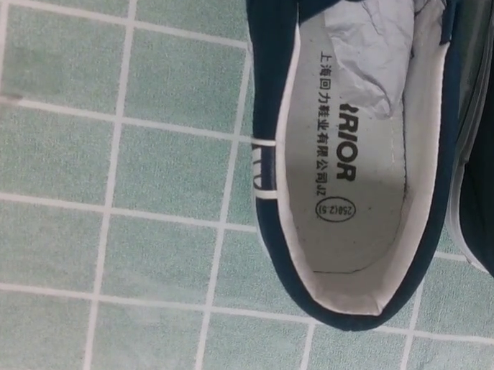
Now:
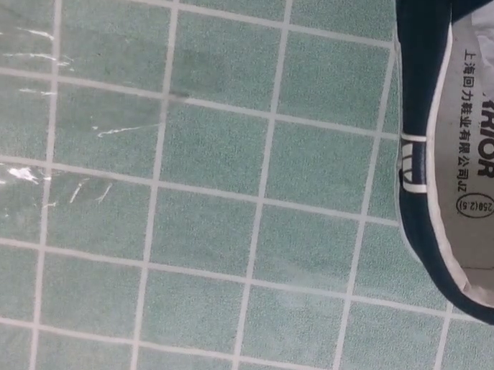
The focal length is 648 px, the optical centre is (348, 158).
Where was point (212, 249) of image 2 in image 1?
[55, 264]
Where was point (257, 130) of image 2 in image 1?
[101, 134]
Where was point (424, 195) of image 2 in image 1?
[274, 201]
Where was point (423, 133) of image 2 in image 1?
[272, 137]
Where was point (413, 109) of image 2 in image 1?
[262, 112]
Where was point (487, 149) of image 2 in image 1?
[346, 152]
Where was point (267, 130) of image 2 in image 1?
[113, 134]
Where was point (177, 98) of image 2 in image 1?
[9, 100]
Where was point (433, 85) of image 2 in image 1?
[280, 88]
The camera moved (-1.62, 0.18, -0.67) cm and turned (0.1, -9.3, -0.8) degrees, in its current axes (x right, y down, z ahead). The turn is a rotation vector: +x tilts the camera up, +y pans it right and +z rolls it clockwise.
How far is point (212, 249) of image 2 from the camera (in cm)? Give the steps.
In image 1: (55, 264)
Lens distortion: small
Without the rotation = (55, 264) rotated by (-0.1, 9.3, 0.8) degrees = (173, 256)
Parallax in x = 173 - 212 = -39 px
Pixels from centre = 173 - 348 = -175 px
Depth = (focal length × move right - pixels from centre × move ahead) / parallax = (648 × (-1.62) - (-175) × (-0.67)) / (-39) = (-1049.76 - 117.25) / (-39) = -1167.01 / (-39) = 29.9 cm
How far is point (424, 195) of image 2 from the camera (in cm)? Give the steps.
In image 1: (274, 201)
Lens distortion: small
Without the rotation = (274, 201) rotated by (-0.1, 9.3, 0.8) degrees = (379, 202)
Parallax in x = 379 - 424 = -45 px
Pixels from centre = 379 - 348 = 31 px
Depth = (focal length × move right - pixels from centre × move ahead) / parallax = (648 × (-1.62) - 31 × (-0.67)) / (-45) = (-1049.76 - (-20.77)) / (-45) = -1028.99 / (-45) = 22.9 cm
